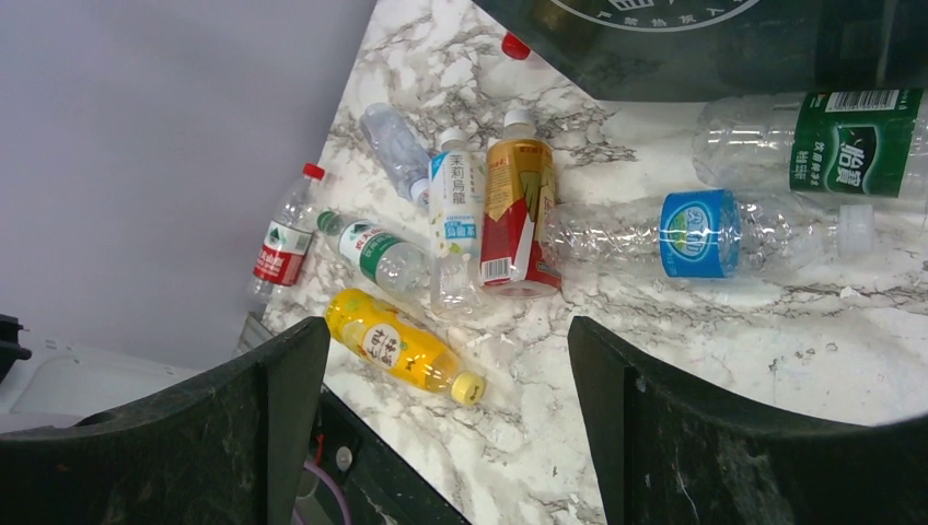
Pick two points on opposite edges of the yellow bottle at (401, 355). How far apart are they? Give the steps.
Real size ~ 5.7 cm
Edges: (390, 374), (419, 327)
Size in the image = sqrt((419 - 390)**2 + (374 - 327)**2) = 55 px
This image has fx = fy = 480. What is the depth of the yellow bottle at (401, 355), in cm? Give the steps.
Distance = focal length * real size / size in the image = 480 * 5.7 / 55 = 49.7 cm
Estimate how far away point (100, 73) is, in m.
0.606
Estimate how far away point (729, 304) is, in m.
0.350
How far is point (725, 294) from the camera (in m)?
0.354
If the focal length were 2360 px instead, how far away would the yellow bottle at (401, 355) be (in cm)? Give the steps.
Distance = focal length * real size / size in the image = 2360 * 5.7 / 55 = 244.6 cm
